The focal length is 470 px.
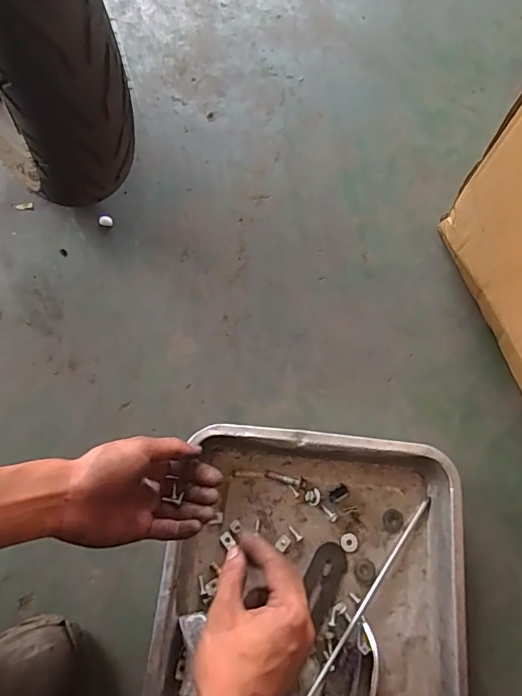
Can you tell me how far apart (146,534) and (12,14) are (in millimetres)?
417

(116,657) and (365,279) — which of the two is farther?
(365,279)

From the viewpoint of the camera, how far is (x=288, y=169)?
65.9 cm

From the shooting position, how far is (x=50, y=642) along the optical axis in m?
0.473

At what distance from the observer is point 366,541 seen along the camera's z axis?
1.733 ft

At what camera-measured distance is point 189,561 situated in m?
0.522

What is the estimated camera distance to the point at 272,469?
54.8 cm

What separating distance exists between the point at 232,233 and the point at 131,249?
13.4 centimetres

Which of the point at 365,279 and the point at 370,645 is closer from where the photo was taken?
the point at 370,645

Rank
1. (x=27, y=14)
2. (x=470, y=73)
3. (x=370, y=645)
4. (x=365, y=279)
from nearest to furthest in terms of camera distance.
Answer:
(x=27, y=14), (x=370, y=645), (x=365, y=279), (x=470, y=73)

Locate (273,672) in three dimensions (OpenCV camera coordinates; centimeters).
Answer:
(1.0, 22.8, 35.9)

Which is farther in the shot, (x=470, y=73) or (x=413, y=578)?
(x=470, y=73)

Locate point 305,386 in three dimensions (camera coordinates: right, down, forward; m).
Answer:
(0.055, 0.045, 0.578)

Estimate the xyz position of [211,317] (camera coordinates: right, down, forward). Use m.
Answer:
(-0.062, -0.040, 0.602)

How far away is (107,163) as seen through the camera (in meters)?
0.432

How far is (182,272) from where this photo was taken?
619mm

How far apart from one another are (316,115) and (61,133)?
419 millimetres

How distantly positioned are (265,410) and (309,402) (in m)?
0.053

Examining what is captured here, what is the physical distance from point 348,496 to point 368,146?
0.484 m

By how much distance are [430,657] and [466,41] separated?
0.858 meters

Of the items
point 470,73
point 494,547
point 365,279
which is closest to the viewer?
point 494,547

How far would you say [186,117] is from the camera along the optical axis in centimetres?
68.1

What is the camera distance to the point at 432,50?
2.334ft
